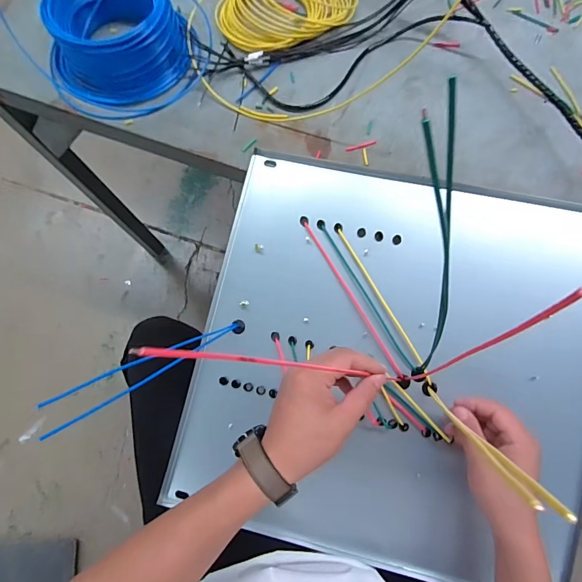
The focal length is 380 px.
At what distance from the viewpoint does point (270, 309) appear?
544 mm

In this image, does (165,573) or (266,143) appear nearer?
(165,573)

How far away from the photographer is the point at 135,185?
1.387 metres

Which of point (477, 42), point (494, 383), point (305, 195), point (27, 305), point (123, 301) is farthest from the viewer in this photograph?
point (27, 305)

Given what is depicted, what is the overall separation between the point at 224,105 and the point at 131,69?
0.152m

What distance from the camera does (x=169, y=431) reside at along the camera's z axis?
52.6cm

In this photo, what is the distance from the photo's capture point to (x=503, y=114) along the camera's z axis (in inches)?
22.28

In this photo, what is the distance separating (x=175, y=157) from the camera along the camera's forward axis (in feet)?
2.059

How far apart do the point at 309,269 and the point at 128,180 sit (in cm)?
107.4

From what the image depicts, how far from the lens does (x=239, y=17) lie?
0.664 meters

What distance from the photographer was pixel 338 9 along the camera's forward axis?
26.46 inches

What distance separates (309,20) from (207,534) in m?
0.745

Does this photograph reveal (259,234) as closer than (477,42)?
Yes

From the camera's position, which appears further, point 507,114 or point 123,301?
point 123,301

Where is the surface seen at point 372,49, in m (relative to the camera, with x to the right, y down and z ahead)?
(0.138, -0.387, 0.640)

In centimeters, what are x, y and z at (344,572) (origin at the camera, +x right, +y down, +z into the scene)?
(6.2, 31.9, 39.7)

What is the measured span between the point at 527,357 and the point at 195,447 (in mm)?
464

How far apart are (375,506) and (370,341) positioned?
222 millimetres

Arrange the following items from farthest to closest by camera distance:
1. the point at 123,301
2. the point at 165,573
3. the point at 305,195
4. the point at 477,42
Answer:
the point at 123,301 > the point at 477,42 > the point at 305,195 > the point at 165,573

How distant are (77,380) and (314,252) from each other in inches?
39.79

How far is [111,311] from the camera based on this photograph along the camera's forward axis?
4.019 ft

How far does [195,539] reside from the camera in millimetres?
325

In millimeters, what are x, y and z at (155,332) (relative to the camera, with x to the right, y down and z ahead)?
(-225, 74, 675)
